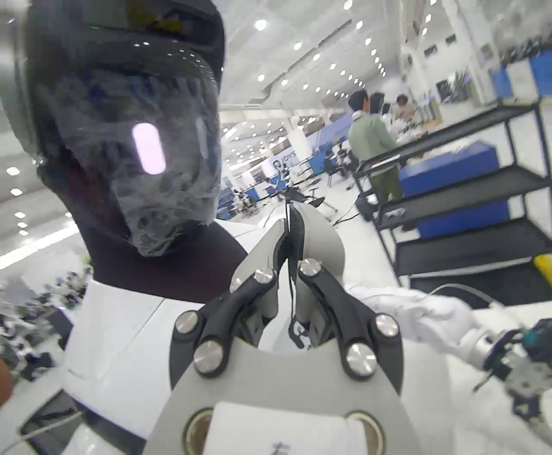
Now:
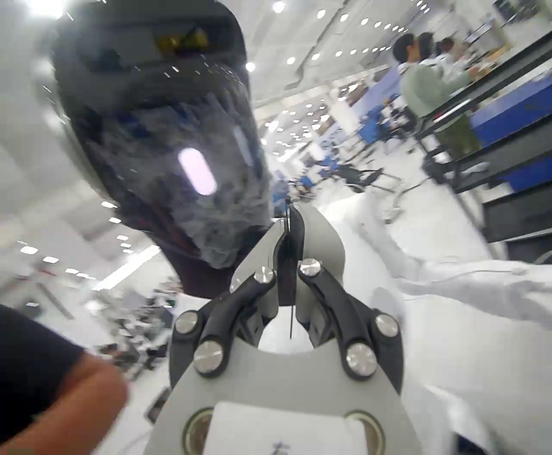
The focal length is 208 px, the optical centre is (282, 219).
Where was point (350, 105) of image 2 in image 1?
[306, 135]
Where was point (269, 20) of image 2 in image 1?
[249, 33]
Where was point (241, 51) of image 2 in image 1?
[220, 51]
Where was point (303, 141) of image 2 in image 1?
[257, 155]
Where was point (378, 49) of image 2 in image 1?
[339, 94]
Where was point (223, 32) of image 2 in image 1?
[207, 27]
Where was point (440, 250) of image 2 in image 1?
[359, 278]
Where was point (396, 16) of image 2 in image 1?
[359, 71]
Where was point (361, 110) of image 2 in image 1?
[315, 142]
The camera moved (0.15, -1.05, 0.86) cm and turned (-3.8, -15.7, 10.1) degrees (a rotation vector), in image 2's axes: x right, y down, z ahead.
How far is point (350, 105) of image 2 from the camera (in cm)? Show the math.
In image 1: (306, 135)
Lens distortion: small
Corrected for the turn = (306, 135) rotated by (3.8, 15.7, -10.1) degrees = (350, 104)
Shift in y = 104 - 105 = -1 px, too small to triangulate
Depth ~ 535.1 cm
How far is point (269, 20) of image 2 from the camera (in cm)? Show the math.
In image 1: (249, 33)
Lens distortion: too large to triangulate
Depth ~ 342.2 cm
